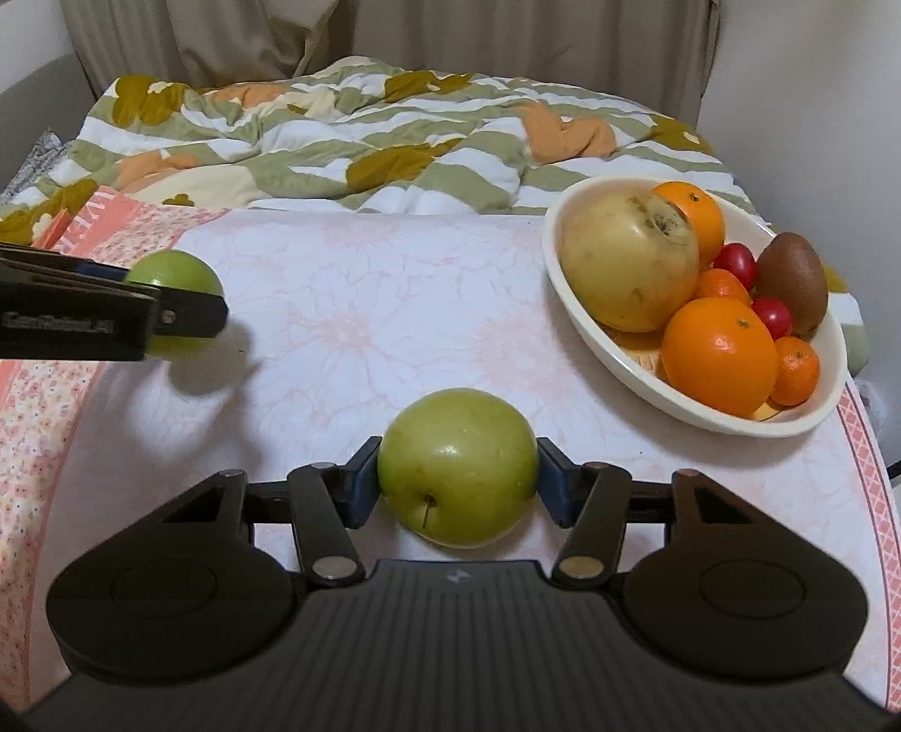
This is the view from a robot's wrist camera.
**Question:** Camera distance of the fruit bowl? Report lengths in m. No need to be exact. Reply in plain English.
**Answer:** 0.14 m or so.

**Question:** need width of the bigger green apple @ <458, 458>
Report lengths in m. No need to be exact. Reply in plain English.
**Answer:** Somewhere near 0.05 m.

**Question:** Okay, the bigger green apple @ <458, 458> versus the striped quilt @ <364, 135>: which one's closer to the camera? Reply in plain English.
**Answer:** The nearer one is the bigger green apple.

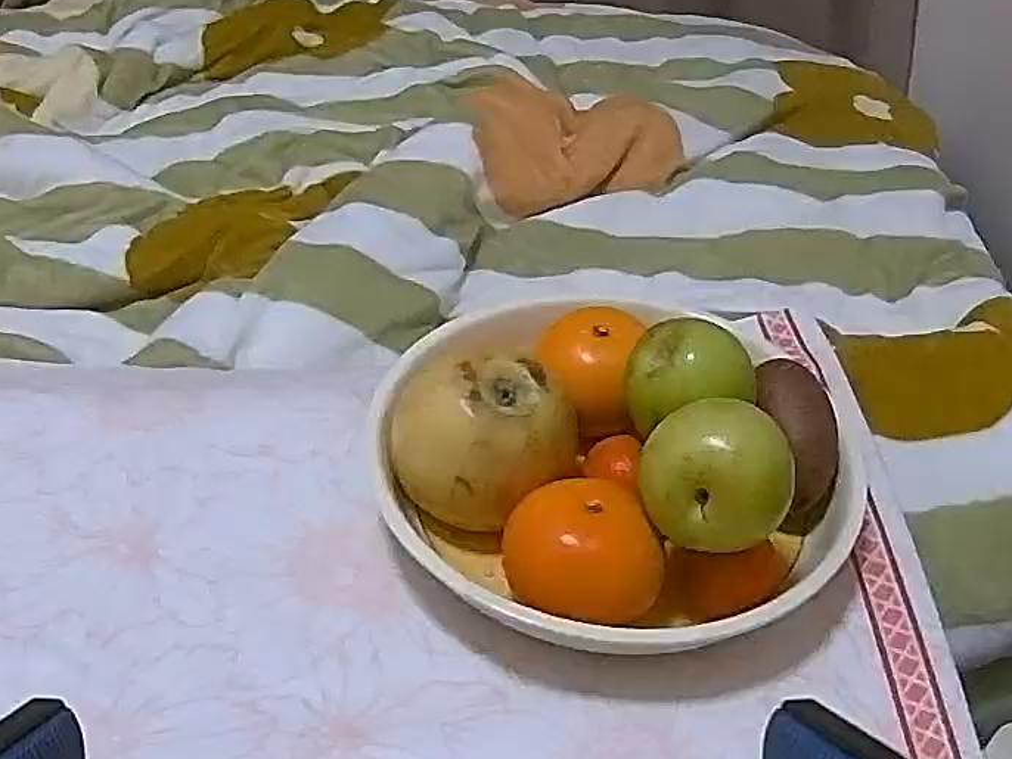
**Question:** Camera distance of the orange @ <576, 546>? Report lengths in m. No need to be exact. Reply in plain English.
**Answer:** 0.38 m or so.

**Question:** need width of the orange @ <576, 546>
Report lengths in m. No need to be exact. Reply in plain English.
**Answer:** Somewhere near 0.06 m.

